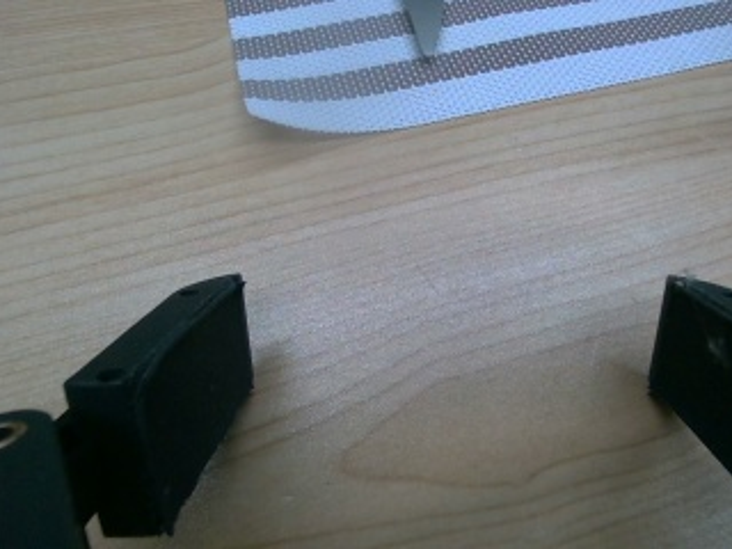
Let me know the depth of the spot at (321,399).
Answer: 101 mm
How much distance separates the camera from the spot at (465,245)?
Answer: 115 mm
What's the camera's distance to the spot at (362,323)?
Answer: 108 mm
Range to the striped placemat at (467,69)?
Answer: 142 mm
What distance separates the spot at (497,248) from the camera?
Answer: 114 mm
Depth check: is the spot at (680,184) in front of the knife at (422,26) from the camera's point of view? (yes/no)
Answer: yes
